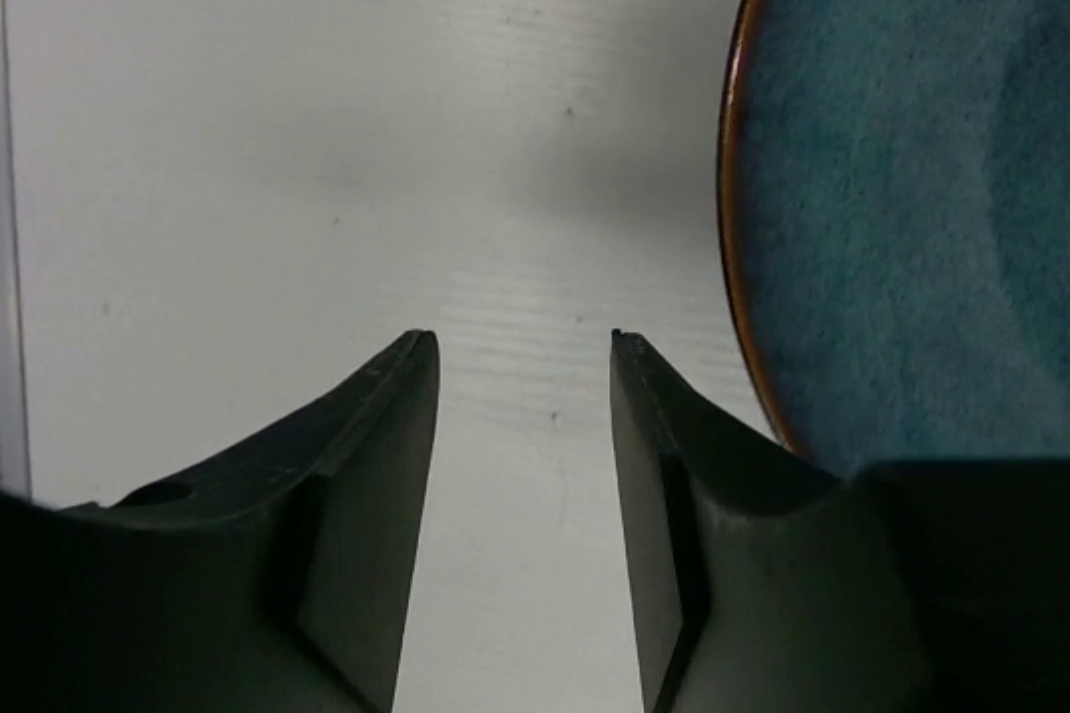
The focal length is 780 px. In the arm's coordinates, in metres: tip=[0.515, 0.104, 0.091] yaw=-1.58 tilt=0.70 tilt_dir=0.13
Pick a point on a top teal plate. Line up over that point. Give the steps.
Top teal plate: pixel (965, 112)
Where the gripper would land: (564, 265)
Error right in the image ~ 0.078 m
Error up in the image ~ 0.044 m
Image right, in the arm's axes = (cos(yaw), sin(yaw)) = (cos(-1.58), sin(-1.58)) = (-0.009, -1.000)
Image up, in the arm's axes = (-sin(yaw), cos(yaw)) = (1.000, -0.009)
Move = error right * image right + error up * image up = 0.078 * (-0.009, -1.000) + 0.044 * (1.000, -0.009) = (0.043, -0.078) m
Goal = tip + move = (0.515, 0.104) + (0.043, -0.078) = (0.558, 0.026) m
Distance to move = sqrt(0.043**2 + (-0.078)**2) = 0.089 m
Lined up already (within 0.02 m)? 0.089 >= 0.02, so no
